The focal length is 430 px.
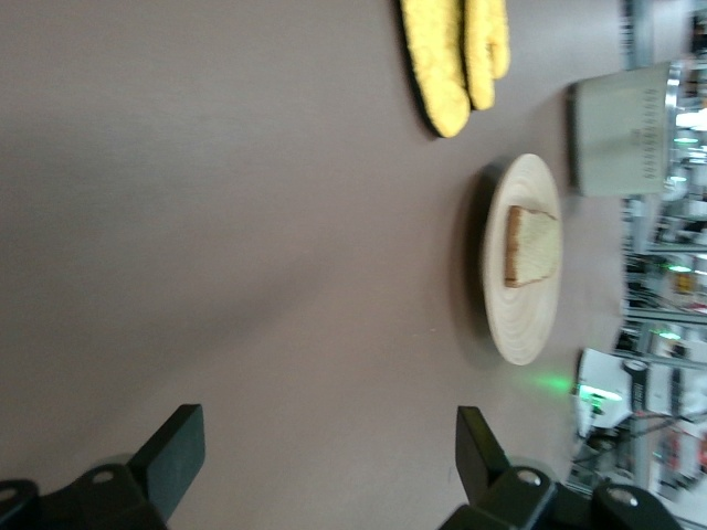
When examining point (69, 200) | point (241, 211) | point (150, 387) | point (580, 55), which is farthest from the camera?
point (580, 55)

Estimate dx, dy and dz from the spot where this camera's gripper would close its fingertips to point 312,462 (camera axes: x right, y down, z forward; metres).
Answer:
(-0.026, 0.095, 0.183)

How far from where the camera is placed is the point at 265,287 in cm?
30.4

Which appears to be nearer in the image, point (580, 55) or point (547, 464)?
point (547, 464)

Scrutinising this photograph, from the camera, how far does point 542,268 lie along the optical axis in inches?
25.98

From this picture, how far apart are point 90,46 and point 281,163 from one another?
13.0 centimetres

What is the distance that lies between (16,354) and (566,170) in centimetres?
95.6

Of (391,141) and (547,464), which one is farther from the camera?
(547,464)

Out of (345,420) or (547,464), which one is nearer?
(345,420)

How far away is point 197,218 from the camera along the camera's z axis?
0.262 metres

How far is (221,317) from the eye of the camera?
0.912ft

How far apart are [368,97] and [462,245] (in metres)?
0.233

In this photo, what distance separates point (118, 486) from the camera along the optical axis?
0.101 meters

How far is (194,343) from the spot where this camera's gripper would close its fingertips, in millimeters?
135

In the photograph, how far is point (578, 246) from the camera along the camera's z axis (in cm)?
101.1

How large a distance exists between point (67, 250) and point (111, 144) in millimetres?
59

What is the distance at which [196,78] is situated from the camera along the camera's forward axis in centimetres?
25.7

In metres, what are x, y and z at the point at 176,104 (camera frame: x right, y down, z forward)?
(-0.106, -0.097, 0.249)

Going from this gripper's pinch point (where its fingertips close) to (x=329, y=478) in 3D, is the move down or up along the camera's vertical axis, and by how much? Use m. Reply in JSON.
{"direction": "down", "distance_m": 0.117}

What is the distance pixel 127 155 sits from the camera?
0.752 ft

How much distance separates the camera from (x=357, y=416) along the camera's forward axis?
0.392m

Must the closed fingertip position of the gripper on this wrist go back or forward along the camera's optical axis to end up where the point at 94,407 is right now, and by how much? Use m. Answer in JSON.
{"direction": "forward", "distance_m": 0.057}

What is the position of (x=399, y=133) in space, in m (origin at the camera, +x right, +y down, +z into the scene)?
(0.042, -0.135, 0.423)

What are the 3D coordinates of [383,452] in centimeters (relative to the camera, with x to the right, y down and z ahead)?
(2.7, 18.2, 42.6)

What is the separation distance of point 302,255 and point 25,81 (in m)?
0.190

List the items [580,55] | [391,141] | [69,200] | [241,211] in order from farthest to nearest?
[580,55]
[391,141]
[241,211]
[69,200]

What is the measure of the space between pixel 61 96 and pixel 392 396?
0.360m
